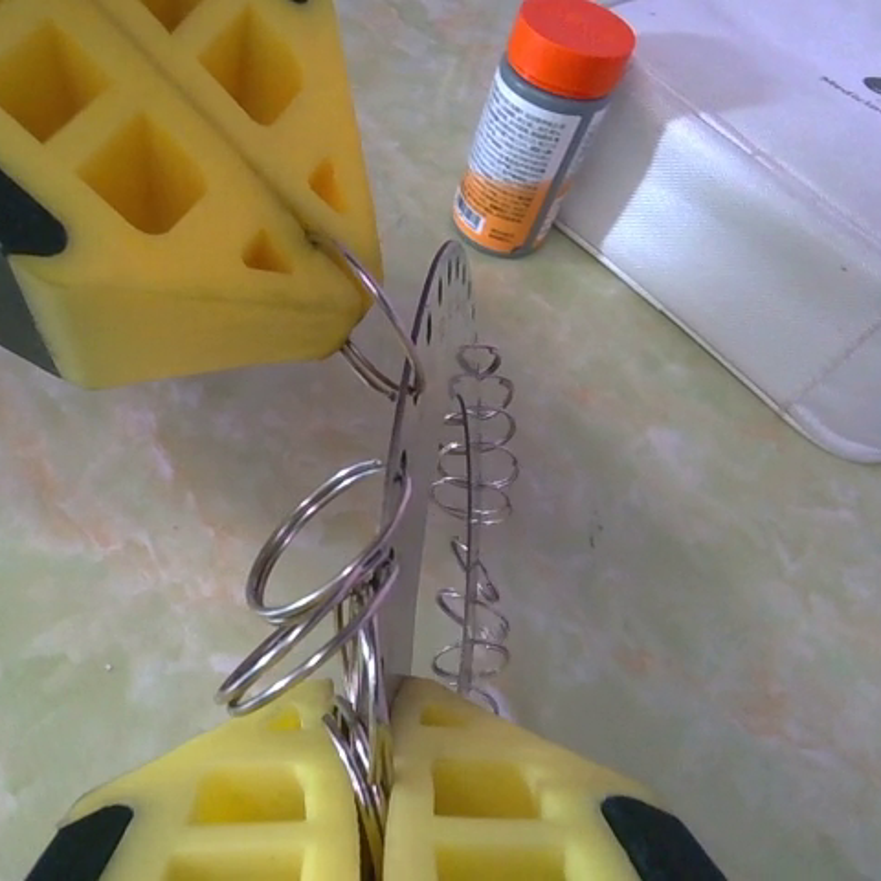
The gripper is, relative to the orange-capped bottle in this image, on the left.
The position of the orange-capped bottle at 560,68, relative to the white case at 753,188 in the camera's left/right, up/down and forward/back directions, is 85 mm to the left, 45 mm up and 11 mm back.
